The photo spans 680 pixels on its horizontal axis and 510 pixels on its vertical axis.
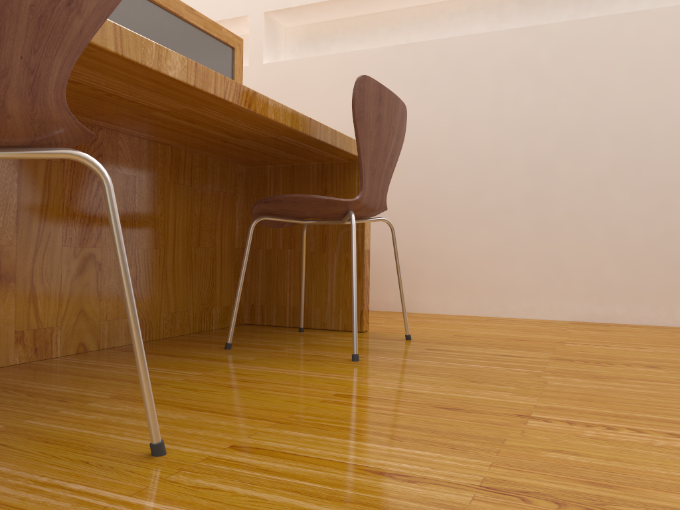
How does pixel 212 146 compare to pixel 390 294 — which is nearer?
pixel 212 146

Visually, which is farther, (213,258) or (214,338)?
(213,258)

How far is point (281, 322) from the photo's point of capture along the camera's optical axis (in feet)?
6.63

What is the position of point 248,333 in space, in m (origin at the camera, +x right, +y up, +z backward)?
(-0.29, -0.25, -1.85)

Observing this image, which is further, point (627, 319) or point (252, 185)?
point (627, 319)

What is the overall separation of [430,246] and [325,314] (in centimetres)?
82

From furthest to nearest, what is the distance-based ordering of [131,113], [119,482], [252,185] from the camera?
[252,185]
[131,113]
[119,482]

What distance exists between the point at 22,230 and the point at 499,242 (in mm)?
1809

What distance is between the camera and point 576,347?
1641 millimetres

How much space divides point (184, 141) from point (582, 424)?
4.06 ft

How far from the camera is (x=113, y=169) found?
1.52 m

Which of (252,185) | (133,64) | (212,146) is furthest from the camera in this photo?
(252,185)

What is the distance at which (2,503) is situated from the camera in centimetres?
57

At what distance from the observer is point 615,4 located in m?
2.50

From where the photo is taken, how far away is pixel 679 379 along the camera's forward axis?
122cm

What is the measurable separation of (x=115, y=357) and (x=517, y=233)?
1.68 meters

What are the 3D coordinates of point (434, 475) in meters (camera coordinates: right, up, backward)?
(0.11, -0.25, -0.66)

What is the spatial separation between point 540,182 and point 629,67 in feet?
1.77

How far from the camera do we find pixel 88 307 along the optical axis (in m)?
1.45

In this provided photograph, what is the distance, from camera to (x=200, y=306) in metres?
1.85

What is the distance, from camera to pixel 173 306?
173 centimetres

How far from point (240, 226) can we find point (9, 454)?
1381mm

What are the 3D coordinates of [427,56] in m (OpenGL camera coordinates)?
(0.39, 0.88, -2.61)
